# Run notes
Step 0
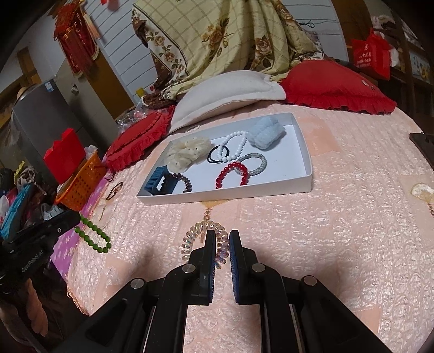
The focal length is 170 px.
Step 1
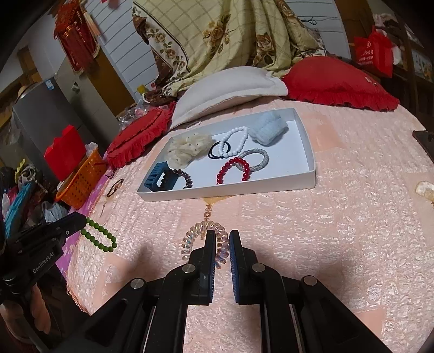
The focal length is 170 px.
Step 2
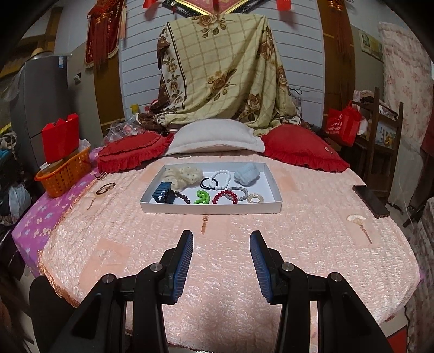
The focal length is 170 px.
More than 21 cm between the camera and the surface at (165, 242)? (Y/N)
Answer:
Y
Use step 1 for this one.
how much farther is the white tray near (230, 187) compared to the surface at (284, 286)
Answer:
17.6 cm
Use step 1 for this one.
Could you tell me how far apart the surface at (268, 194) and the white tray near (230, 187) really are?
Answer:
5.5 cm
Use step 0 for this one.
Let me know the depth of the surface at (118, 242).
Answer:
31.0 cm
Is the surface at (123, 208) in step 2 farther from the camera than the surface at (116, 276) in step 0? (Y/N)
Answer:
Y
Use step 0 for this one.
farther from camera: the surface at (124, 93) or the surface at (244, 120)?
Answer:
the surface at (124, 93)
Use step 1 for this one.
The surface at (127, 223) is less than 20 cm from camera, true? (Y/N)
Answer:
N
